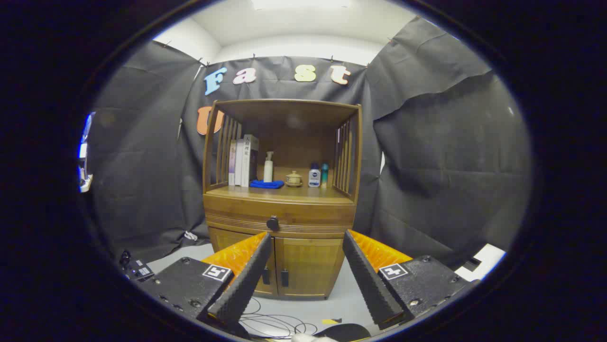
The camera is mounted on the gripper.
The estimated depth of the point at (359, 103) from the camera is 1101 millimetres.
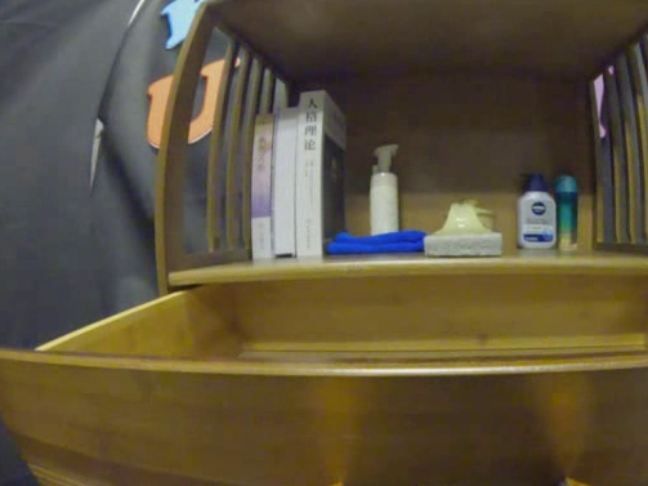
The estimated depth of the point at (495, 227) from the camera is 579 millimetres.
